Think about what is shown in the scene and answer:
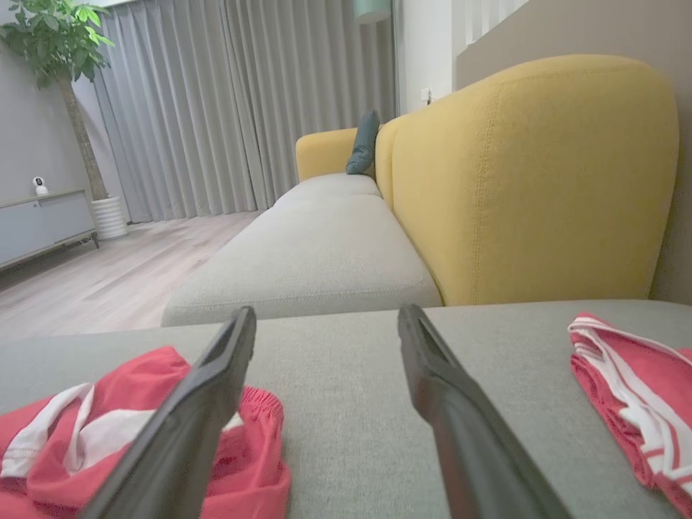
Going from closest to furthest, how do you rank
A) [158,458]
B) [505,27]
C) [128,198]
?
1. [158,458]
2. [505,27]
3. [128,198]

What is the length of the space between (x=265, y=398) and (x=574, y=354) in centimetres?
28.0

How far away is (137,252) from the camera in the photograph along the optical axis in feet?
8.488

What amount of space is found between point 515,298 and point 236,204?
146.10 inches

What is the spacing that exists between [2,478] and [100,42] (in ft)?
13.558

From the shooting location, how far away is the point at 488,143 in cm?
54.2

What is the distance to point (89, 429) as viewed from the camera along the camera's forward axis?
0.215 meters

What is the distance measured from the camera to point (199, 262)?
85.44 inches

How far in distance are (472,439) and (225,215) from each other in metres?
4.053

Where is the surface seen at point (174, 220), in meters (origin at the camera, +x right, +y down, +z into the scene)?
(-1.944, -0.445, 3.925)

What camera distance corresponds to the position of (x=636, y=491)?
0.209 m

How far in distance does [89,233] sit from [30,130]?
0.907 metres

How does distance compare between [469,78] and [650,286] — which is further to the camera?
[469,78]

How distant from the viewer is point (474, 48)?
1.450m

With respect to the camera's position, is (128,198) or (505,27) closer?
(505,27)

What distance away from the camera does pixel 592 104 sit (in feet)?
1.660

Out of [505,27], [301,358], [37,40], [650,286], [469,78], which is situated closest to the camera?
[301,358]

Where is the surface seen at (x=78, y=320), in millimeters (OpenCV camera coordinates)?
(-1198, 269, 1477)

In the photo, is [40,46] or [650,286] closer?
[650,286]

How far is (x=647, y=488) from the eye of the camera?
20.9cm

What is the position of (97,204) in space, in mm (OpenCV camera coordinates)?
(-2233, -501, 3066)

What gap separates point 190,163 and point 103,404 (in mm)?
3978

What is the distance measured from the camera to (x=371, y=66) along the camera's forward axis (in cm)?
356.2
